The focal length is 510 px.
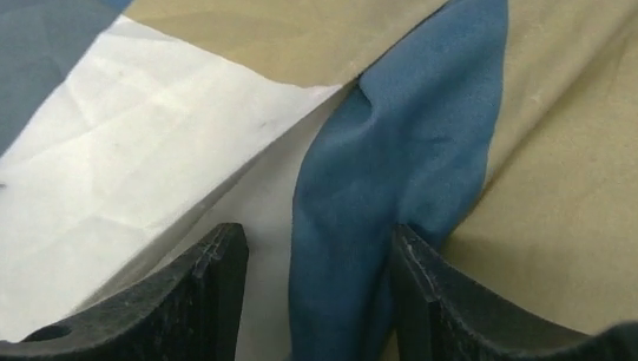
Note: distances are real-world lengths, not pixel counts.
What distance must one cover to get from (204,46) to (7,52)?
0.279 ft

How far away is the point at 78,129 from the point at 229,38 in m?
0.061

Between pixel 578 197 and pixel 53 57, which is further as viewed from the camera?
pixel 53 57

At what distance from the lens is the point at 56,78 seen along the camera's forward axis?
19.1 cm

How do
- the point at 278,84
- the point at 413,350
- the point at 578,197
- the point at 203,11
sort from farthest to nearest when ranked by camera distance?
the point at 203,11
the point at 278,84
the point at 578,197
the point at 413,350

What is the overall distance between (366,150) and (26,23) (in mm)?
157

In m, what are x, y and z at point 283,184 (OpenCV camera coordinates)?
(-0.010, 0.001, 0.151)

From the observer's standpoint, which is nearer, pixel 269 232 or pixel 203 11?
pixel 269 232

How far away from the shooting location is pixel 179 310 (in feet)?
0.293

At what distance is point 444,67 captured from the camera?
0.473 ft

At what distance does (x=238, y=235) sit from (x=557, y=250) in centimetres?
8.4

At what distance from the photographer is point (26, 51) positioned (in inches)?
7.86

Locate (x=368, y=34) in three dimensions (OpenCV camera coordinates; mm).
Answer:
(16, -47, 163)

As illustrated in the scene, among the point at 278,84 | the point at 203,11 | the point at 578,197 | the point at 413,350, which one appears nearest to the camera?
the point at 413,350

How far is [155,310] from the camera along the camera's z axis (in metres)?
0.083

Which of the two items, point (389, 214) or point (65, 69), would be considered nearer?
point (389, 214)

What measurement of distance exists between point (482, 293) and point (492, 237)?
50mm

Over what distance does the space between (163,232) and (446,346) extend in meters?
0.102

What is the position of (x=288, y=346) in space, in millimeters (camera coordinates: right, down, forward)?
(-8, 45, 140)

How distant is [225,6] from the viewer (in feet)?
0.608

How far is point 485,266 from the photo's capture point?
138mm

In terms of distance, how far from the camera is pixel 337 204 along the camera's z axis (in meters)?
0.140

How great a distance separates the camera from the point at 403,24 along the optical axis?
0.161 metres
